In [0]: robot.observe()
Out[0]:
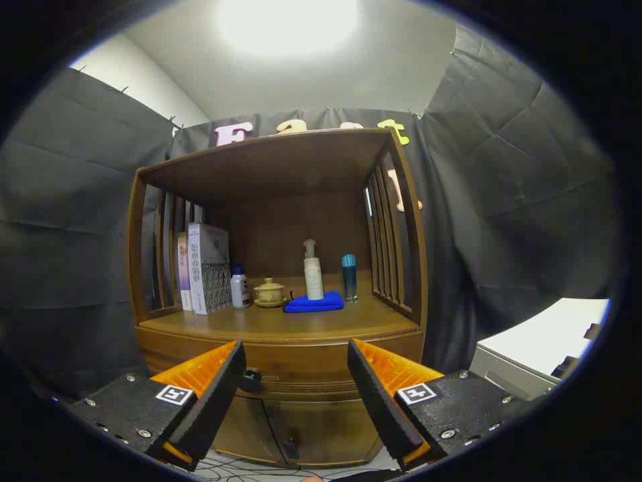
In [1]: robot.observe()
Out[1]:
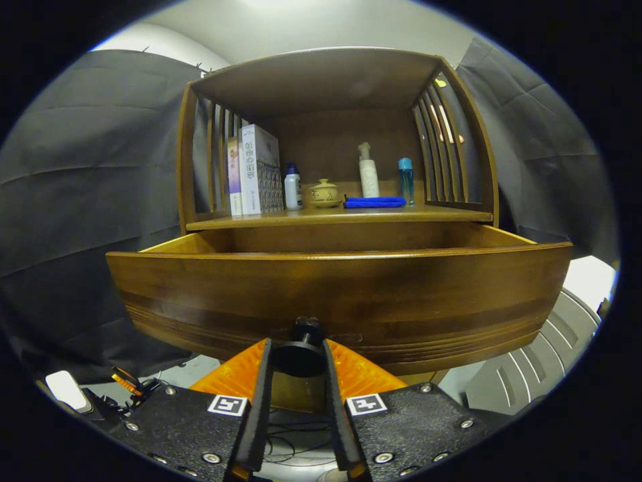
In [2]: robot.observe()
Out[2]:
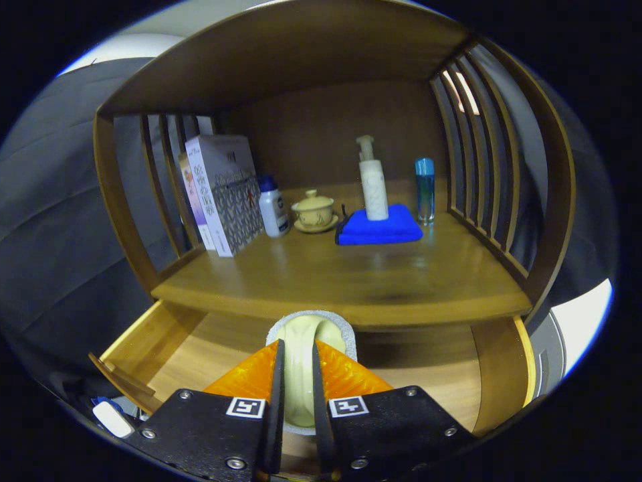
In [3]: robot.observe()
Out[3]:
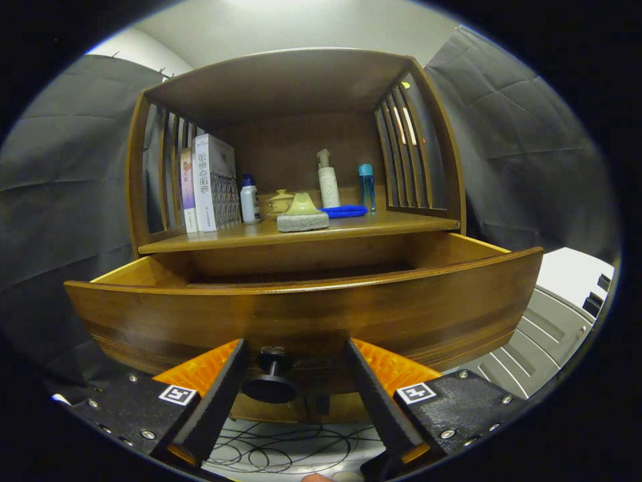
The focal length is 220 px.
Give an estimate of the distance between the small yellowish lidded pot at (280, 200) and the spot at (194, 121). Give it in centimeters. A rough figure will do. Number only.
39
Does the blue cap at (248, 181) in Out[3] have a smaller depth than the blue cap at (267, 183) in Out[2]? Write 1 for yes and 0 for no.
0
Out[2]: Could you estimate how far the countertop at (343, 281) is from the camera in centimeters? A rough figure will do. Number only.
25
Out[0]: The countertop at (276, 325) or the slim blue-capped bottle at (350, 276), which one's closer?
countertop
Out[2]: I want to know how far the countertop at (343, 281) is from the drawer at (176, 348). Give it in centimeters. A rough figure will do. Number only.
32
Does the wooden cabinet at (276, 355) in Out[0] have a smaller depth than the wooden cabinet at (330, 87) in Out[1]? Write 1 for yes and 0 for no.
1
